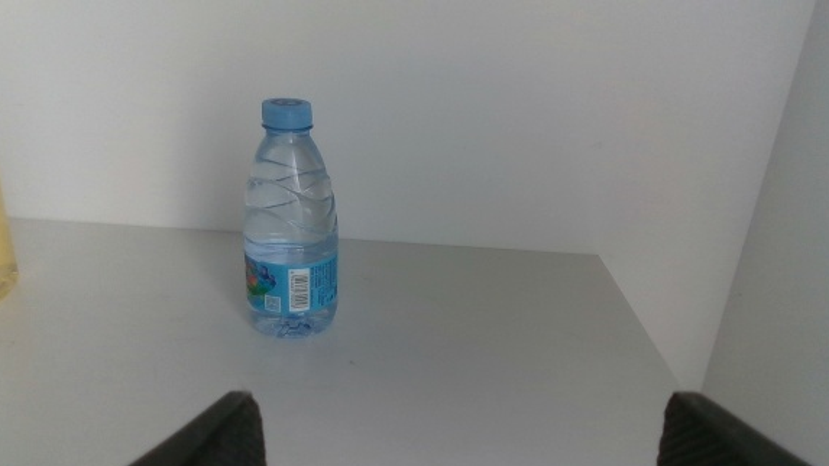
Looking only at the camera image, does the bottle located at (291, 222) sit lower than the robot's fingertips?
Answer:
no
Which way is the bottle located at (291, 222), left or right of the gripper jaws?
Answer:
left
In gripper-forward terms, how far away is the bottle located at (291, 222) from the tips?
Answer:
about 34.0 centimetres
